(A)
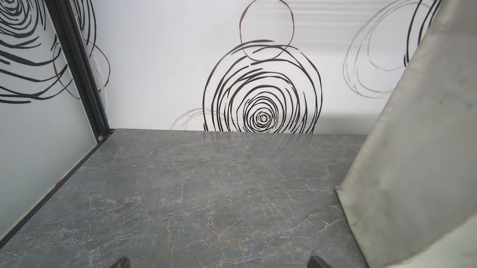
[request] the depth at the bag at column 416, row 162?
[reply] Approx. 17.9 cm.
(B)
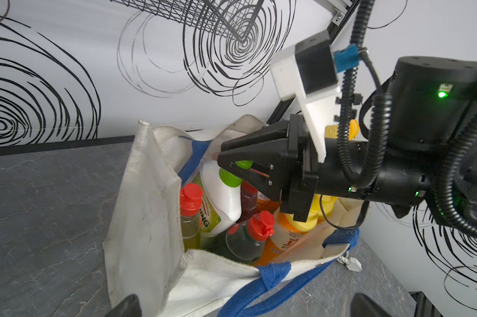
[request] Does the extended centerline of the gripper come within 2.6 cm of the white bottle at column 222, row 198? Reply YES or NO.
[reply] NO.
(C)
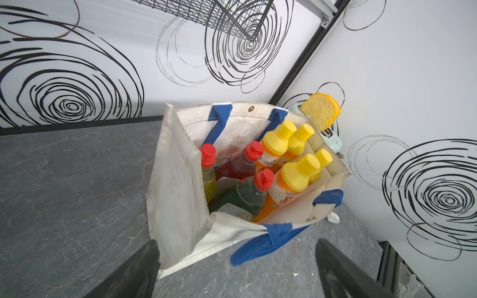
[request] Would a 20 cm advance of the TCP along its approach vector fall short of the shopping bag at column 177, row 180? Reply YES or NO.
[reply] NO.
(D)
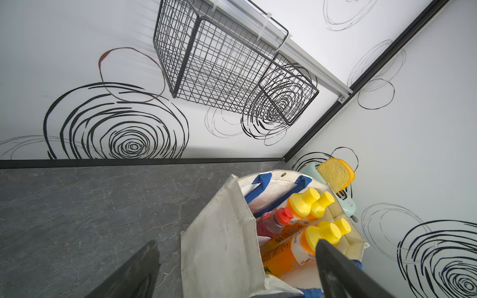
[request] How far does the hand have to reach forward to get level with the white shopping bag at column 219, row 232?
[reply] Approx. 12.9 cm.
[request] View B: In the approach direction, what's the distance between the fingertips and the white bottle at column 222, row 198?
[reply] Approx. 16.6 cm.
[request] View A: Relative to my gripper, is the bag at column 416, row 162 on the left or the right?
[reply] Right.
